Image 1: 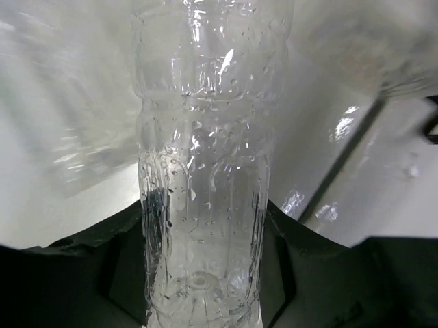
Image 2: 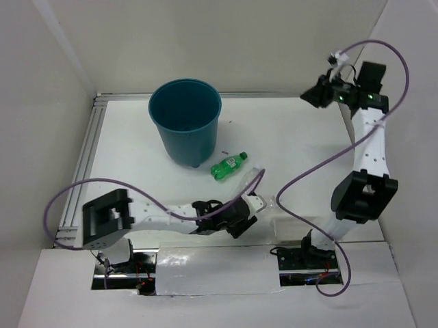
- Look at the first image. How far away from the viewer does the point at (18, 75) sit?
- 183 millimetres
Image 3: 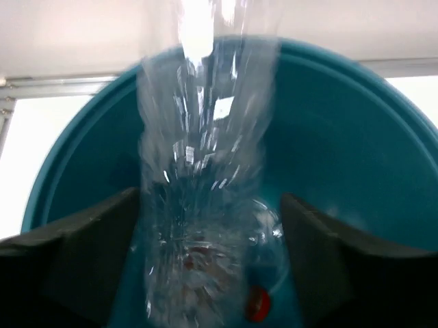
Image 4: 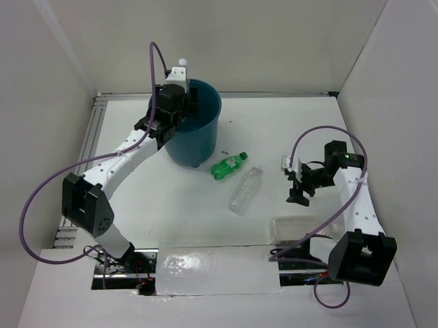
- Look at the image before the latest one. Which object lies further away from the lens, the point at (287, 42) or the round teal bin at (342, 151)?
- the round teal bin at (342, 151)
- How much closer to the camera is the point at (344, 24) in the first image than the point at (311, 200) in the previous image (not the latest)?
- 91 millimetres
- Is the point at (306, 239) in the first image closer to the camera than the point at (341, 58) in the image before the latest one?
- yes
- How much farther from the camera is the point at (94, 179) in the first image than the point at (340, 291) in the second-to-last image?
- 122 millimetres
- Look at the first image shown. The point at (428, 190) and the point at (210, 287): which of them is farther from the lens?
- the point at (428, 190)
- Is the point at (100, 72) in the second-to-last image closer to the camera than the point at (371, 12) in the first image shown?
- no
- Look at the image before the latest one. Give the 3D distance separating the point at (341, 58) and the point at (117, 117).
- 159 millimetres
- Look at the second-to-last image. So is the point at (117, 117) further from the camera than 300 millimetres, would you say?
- no
